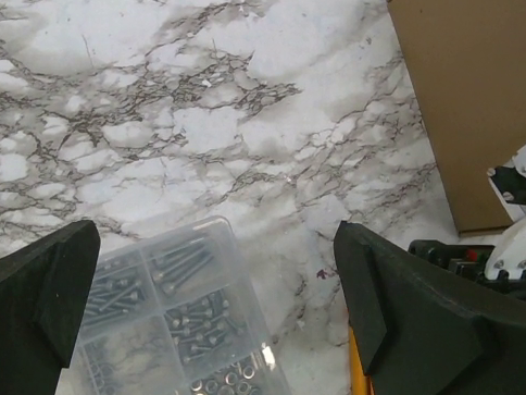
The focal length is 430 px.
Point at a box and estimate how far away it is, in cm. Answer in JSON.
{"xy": [174, 358], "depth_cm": 32.3}
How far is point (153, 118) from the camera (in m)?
0.359
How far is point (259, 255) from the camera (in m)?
0.362
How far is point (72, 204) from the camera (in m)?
0.327
